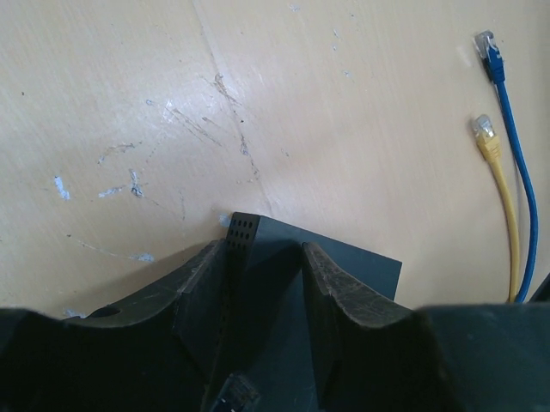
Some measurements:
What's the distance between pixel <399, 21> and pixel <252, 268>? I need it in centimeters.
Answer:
18.7 cm
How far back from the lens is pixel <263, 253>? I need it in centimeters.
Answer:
14.3 cm
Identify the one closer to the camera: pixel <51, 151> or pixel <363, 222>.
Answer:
pixel <51, 151>
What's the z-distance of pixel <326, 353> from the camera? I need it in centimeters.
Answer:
7.5 cm
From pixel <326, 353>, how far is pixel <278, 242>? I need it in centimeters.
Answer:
7.5 cm
